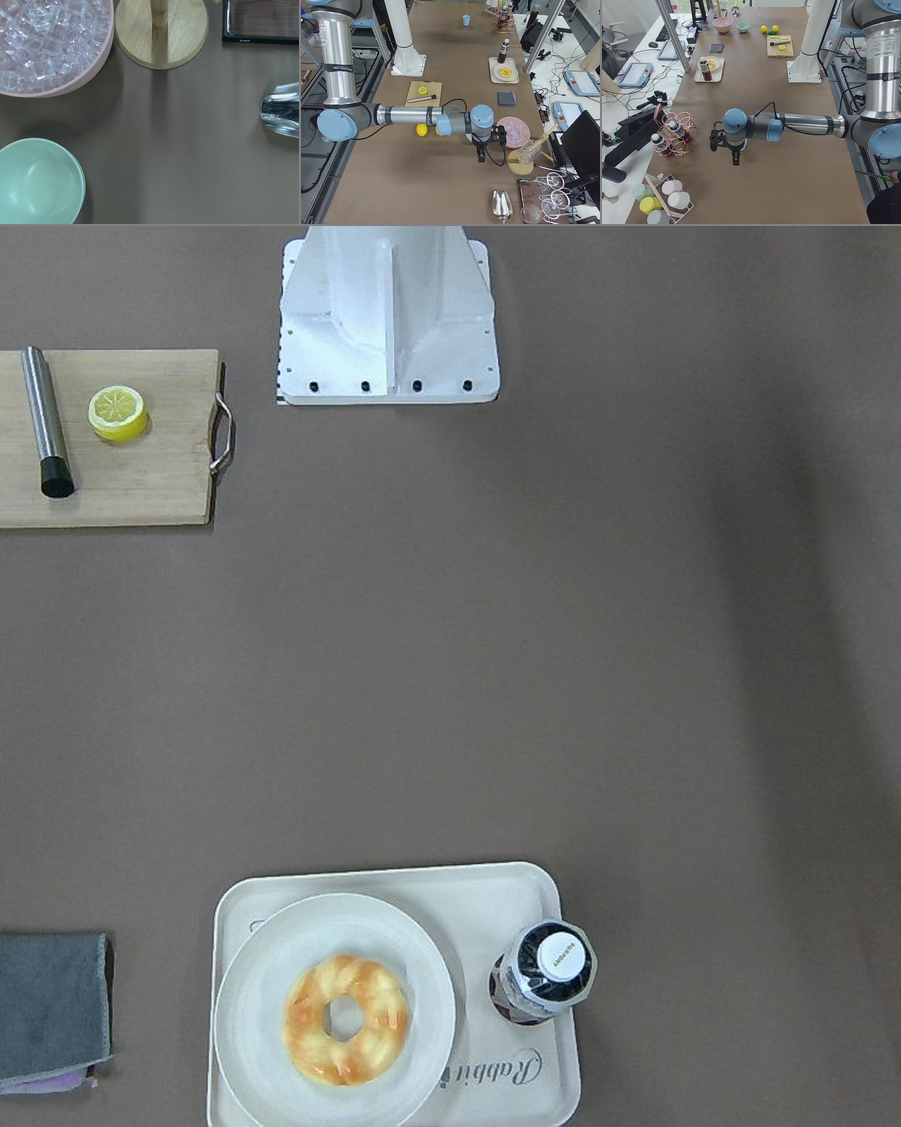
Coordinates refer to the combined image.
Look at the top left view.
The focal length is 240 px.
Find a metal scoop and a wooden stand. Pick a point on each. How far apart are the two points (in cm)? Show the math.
Metal scoop: pixel (297, 111), depth ≈ 34.8 cm
Wooden stand: pixel (161, 31), depth ≈ 37.6 cm
Gap across the image ≈ 23.4 cm
Depth gap = 37.6 - 34.8 = 2.8 cm
Total distance = √(gap across the image² + depth gap²) = √(23.4² + 2.8²) = 23.6 cm
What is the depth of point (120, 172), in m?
0.364
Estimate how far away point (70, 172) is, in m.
0.360
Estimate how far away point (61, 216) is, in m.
0.344
